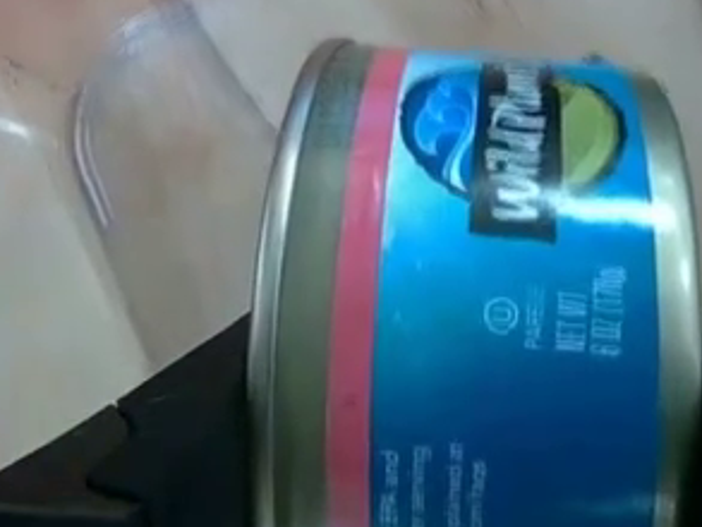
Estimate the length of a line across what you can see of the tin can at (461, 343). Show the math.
True size ≈ 4.5 cm
Endpoints: (250, 343), (700, 343)
Size in the image = 700 - 250 = 450 px
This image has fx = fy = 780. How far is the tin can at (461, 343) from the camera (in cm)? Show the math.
Depth = focal length · true size / size in the image = 780 · 4.5 / 450 = 7.8 cm
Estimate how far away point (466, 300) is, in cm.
7.7
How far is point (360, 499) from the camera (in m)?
0.077
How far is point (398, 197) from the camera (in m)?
0.081
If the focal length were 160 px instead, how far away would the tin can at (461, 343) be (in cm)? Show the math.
Depth = focal length · true size / size in the image = 160 · 4.5 / 450 = 1.6 cm
